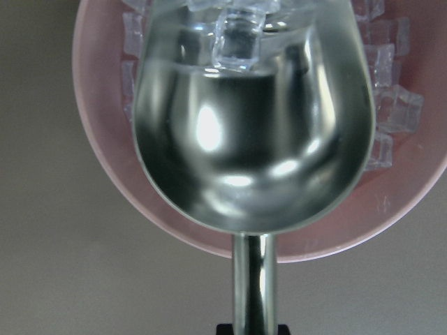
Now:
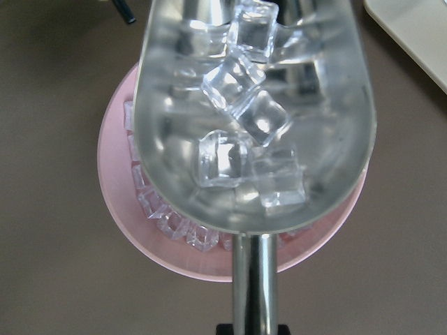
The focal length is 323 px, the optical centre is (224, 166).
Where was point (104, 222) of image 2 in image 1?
[61, 114]
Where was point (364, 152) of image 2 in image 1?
moved
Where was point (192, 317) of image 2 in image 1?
[156, 243]
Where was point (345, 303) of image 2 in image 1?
[322, 260]
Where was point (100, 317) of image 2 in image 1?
[49, 223]
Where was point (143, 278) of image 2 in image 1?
[105, 191]
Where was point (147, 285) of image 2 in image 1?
[109, 199]
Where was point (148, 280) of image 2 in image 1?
[110, 195]
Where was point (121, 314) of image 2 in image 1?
[75, 224]
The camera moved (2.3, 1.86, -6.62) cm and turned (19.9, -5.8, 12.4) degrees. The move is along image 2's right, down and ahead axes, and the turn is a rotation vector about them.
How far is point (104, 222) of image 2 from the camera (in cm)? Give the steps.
In image 1: (61, 114)
Lens distortion: small
Without the rotation = (61, 114) rotated by (-19.9, 5.8, -12.4) degrees = (102, 259)
Disparity in y = 259 - 222 = 37 px
Pixels from centre = 259 - 166 = 93 px
Depth = (focal length * move down - pixels from centre * move ahead) / disparity = (323 * 1.86 - 93 * (-6.62)) / 37 = (600.78 - (-615.66)) / 37 = 1216.44 / 37 = 32.9 cm
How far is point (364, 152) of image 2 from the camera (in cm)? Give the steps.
In image 1: it moved, so can't triangulate
Estimated depth ~ 13.5 cm
